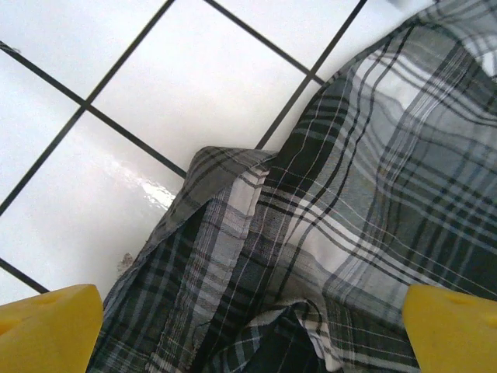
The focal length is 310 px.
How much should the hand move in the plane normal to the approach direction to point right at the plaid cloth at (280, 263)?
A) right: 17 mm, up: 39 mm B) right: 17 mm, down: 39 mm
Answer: B)
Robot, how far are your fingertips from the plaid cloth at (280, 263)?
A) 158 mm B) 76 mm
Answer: B)
